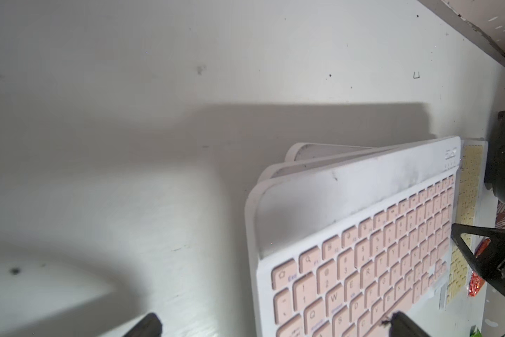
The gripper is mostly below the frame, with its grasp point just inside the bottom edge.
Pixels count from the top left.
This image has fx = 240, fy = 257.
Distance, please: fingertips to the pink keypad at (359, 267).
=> Roughly 7.1 cm.
